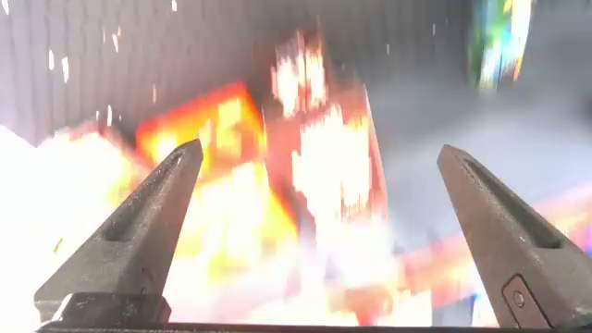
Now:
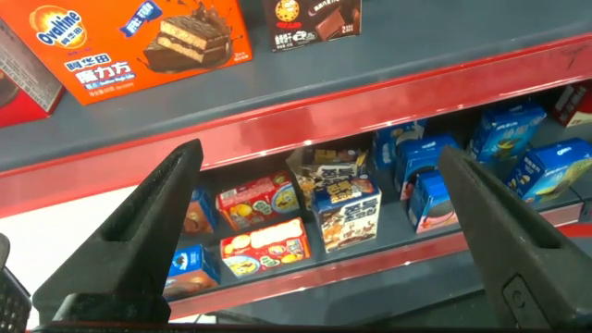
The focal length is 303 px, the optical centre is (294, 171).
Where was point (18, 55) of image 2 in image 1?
hidden
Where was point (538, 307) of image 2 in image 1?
on the gripper
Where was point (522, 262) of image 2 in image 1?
on the gripper
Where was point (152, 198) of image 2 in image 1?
on the gripper
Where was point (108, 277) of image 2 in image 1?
on the gripper
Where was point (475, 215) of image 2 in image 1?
on the gripper
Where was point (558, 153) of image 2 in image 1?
out of view
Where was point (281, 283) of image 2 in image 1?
out of view
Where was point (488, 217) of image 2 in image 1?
on the gripper
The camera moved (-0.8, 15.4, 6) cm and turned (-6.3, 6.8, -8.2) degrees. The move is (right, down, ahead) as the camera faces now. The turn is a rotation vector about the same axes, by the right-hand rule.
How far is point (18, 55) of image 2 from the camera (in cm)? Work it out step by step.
Same point in image 1: hidden, so can't triangulate
Depth ≈ 31.9 cm
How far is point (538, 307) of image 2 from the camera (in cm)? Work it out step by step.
Same point in image 1: it moves with the camera, so can't triangulate
Depth ≈ 7.4 cm
